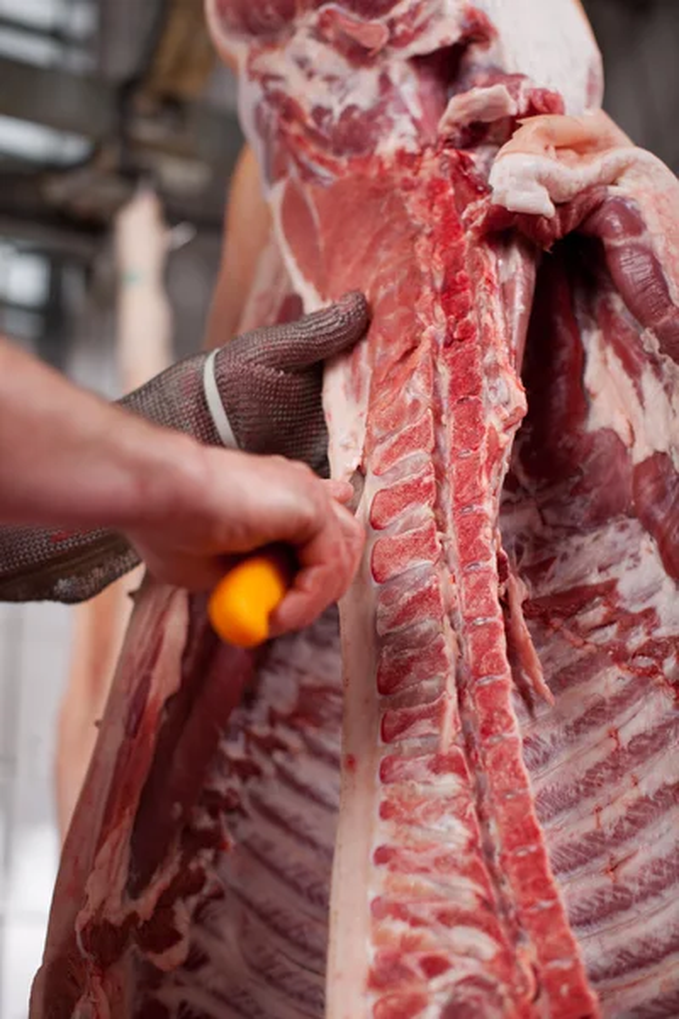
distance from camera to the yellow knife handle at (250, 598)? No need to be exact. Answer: 1.1 meters
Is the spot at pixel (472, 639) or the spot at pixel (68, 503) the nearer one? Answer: the spot at pixel (68, 503)
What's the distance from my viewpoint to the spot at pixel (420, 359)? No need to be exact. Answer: 1.4 meters
